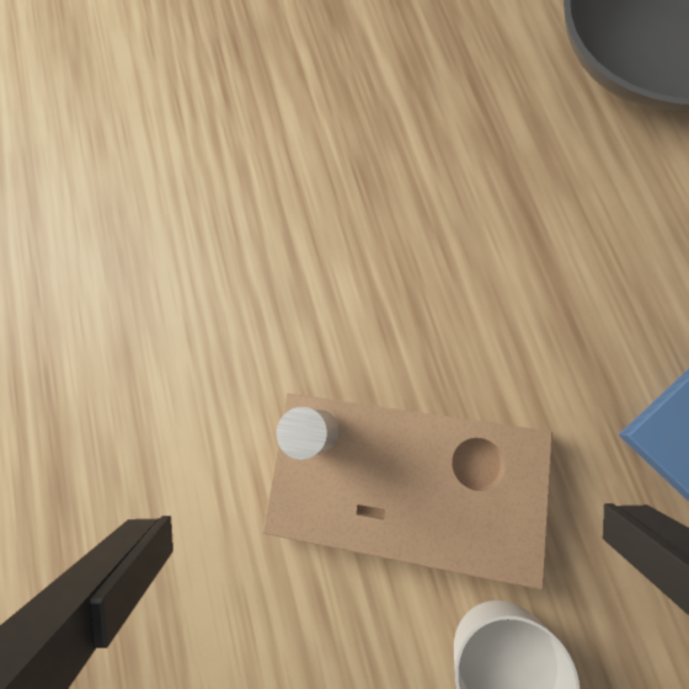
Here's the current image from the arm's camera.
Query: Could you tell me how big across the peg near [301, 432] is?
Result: 0.020 metres.
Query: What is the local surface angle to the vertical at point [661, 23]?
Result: 90°.
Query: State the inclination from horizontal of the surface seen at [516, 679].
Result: 0°.
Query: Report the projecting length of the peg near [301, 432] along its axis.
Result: 0.033 metres.
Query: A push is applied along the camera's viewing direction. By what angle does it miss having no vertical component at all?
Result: 77°.
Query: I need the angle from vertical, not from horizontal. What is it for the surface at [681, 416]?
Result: 90°.
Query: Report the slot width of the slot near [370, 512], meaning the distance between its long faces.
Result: 0.004 metres.
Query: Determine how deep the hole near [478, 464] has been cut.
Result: 0.008 metres.
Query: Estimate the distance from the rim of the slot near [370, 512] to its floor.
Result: 0.005 metres.
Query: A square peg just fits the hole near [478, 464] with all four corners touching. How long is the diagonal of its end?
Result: 0.022 metres.
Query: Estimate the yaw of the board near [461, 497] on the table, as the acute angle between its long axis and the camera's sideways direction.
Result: 8°.
